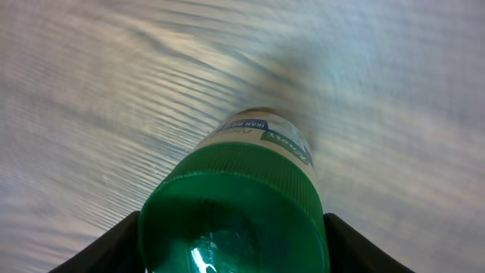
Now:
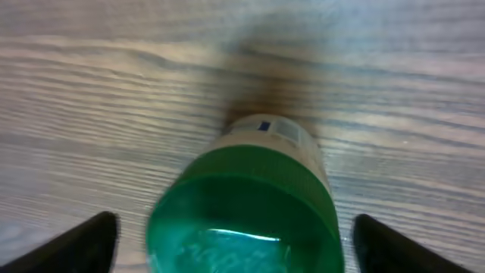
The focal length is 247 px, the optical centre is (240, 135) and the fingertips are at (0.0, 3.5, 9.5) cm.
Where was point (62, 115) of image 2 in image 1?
[44, 69]
